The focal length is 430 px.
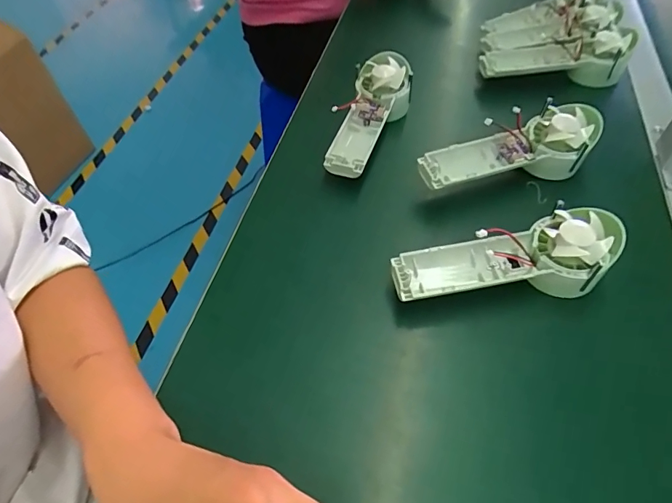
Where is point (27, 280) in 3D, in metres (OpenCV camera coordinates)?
(-0.242, 0.023, 0.337)

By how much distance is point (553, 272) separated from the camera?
1.084 ft

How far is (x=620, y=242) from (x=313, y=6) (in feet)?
1.963

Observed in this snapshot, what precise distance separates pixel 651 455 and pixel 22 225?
0.546m

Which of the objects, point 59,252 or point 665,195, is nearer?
point 59,252

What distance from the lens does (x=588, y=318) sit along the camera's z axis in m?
0.357

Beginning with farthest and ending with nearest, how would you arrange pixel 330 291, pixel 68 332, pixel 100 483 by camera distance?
pixel 330 291 > pixel 68 332 > pixel 100 483

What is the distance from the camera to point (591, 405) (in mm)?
373

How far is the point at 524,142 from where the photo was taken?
1.349 ft

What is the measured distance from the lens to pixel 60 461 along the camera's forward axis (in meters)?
0.362

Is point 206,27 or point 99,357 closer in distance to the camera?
point 99,357

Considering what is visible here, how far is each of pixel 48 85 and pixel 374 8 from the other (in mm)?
1282

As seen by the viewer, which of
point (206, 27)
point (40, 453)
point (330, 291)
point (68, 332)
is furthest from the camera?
point (206, 27)

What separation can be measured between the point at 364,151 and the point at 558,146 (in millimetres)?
183

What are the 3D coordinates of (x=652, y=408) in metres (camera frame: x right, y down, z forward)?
(0.266, 0.132, 0.362)

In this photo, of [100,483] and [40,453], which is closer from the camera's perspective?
[100,483]

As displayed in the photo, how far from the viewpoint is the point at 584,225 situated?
33.3 cm

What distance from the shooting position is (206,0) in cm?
242.8

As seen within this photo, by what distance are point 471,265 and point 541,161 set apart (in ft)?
0.452

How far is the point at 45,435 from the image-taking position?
36.7 centimetres

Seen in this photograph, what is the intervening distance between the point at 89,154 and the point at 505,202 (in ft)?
5.588

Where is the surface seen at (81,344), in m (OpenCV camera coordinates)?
(-0.188, 0.069, 0.318)

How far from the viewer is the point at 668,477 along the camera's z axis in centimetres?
36.1
